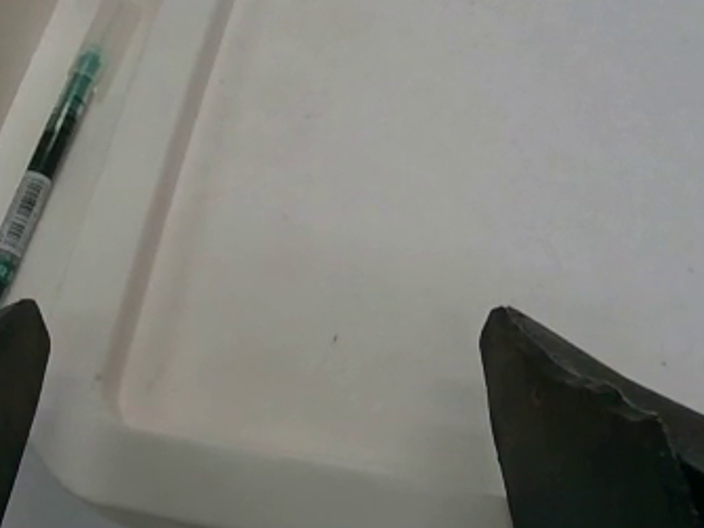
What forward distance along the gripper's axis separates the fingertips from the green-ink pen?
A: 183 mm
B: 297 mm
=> A: 183 mm
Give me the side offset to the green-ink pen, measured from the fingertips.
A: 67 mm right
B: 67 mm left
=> B: 67 mm left
